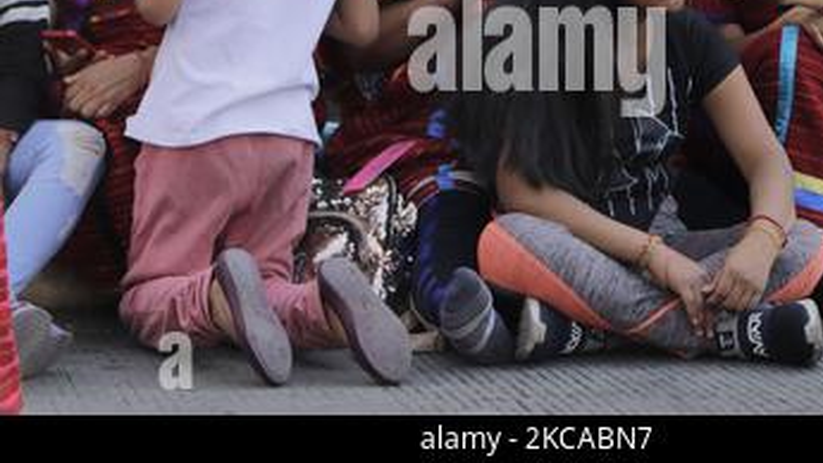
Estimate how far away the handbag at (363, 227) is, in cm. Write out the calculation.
Edges: (401, 140), (401, 313)
Real size ≈ 33.2 cm
Size in the image = 313 − 140 = 173 px
Focal length ≈ 4080 px
Distance from the camera = focal length × real size ÷ size in the image = 4080 × 33.2 ÷ 173 = 783.0 cm
